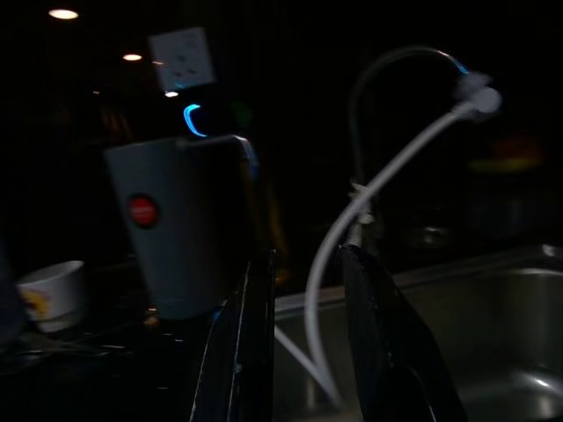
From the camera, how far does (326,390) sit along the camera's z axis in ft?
1.180

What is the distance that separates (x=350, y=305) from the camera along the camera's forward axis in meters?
0.093

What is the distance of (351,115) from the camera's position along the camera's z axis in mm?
524

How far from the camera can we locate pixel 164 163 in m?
0.440

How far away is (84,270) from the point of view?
545 mm

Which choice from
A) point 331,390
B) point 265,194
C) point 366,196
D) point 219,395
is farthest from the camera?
point 265,194

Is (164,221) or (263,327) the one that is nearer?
(263,327)

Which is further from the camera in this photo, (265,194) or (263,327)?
(265,194)

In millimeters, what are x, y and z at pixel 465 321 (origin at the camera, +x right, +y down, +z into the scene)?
(267, 174, 522)

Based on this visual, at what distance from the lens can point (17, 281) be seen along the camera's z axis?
1.744 feet

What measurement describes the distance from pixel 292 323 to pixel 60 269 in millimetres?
372

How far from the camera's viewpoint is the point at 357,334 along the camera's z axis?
0.274 feet

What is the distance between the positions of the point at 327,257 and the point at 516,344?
0.337 metres

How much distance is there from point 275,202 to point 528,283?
14.79 inches

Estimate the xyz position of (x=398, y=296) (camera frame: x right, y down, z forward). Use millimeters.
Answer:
(26, 21, 82)

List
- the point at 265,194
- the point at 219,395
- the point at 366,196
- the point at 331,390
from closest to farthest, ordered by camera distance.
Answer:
1. the point at 219,395
2. the point at 331,390
3. the point at 366,196
4. the point at 265,194

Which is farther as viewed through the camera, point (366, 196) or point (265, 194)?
point (265, 194)

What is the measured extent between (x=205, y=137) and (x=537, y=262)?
19.89 inches

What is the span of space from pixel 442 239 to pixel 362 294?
552mm

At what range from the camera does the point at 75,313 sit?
0.522m

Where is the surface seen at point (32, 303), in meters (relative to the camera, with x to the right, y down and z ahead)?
(-0.353, 0.142, 0.497)

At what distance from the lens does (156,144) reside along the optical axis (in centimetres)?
43.5

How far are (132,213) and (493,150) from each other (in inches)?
21.32
